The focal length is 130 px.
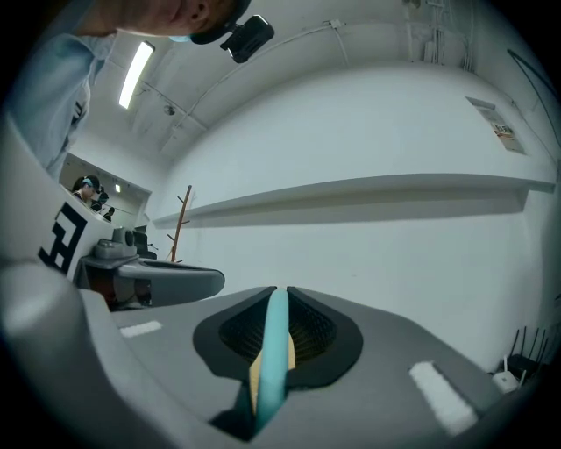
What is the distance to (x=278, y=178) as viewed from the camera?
2.394 ft

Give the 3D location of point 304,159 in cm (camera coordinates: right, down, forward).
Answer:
(12.6, -34.9, 68.2)

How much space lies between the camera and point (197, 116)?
1.751m

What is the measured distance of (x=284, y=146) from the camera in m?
0.793

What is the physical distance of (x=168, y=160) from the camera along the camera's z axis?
2725 mm

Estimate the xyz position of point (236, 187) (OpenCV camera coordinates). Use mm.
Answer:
(-324, -253, 899)

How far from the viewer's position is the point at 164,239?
181.8cm

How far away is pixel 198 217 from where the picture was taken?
1.378 metres

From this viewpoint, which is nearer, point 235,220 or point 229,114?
point 235,220

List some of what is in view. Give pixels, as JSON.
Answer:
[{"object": "slim teal plastic straw", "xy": [273, 351]}]

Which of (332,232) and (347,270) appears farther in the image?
(332,232)

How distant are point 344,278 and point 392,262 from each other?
0.765ft

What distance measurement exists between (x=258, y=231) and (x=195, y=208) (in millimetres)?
756

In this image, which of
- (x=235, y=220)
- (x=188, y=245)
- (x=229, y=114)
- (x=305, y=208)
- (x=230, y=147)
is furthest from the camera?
(x=229, y=114)

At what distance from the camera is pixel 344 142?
59.2 cm

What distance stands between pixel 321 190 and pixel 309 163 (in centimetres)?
15.7

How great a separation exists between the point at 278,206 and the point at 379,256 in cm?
63.8

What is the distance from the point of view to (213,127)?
1857 mm
